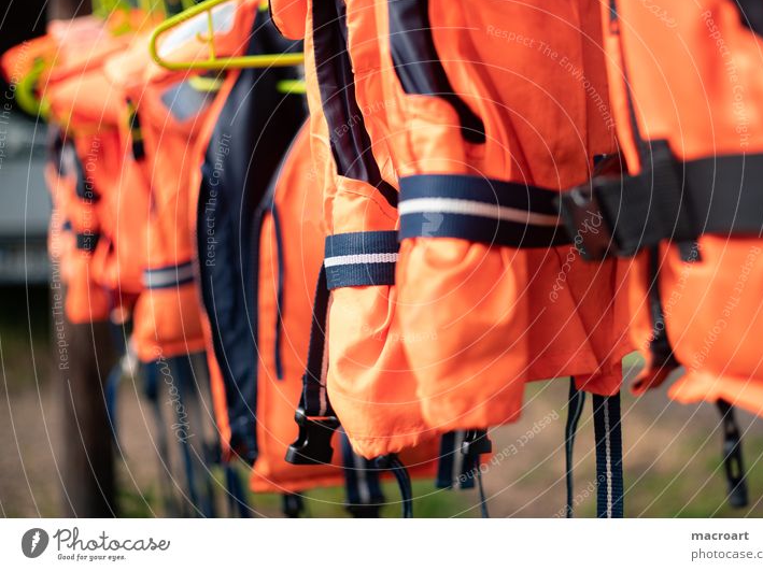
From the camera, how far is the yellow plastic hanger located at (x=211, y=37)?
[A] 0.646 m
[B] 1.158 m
[B] 1.158 m
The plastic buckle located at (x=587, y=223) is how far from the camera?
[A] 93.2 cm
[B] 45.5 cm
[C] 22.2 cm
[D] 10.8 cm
[A] 93.2 cm
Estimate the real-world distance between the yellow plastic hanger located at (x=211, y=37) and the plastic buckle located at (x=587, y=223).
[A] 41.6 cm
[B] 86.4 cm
[A] 41.6 cm
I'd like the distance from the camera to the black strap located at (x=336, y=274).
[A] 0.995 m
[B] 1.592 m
[A] 0.995 m
